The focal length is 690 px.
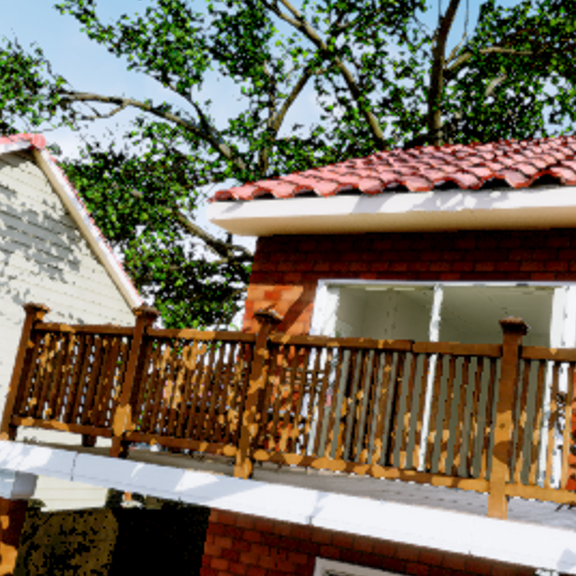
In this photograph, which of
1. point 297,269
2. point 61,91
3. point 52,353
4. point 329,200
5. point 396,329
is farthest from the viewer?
point 61,91

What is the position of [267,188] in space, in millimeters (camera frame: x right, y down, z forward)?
(-165, -1115, 7963)

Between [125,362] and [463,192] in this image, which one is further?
[463,192]

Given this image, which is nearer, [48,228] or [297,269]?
[297,269]

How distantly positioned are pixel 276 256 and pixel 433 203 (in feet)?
7.80

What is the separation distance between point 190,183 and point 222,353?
27.8 m

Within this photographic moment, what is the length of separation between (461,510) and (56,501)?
46.9 ft

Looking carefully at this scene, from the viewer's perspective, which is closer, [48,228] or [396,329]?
[396,329]

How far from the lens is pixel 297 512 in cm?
411

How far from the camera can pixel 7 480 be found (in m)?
5.67

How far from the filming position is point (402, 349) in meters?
4.08

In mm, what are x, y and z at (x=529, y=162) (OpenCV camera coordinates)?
(2669, -1373, 7247)

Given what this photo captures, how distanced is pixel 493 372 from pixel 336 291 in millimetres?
4345

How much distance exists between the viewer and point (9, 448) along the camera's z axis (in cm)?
562

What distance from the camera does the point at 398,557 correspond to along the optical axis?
6.71 m

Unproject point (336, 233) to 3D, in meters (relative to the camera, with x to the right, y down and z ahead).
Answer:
(0.62, -0.63, 8.13)

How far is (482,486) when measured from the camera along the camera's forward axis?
3601 mm

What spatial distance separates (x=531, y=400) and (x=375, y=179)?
6.78 metres

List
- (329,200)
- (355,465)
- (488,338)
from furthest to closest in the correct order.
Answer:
1. (488,338)
2. (329,200)
3. (355,465)

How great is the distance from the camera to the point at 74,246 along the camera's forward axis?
656 inches

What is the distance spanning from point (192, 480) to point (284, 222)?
4.05 meters

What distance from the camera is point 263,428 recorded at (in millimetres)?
4506

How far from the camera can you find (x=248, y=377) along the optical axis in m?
4.68
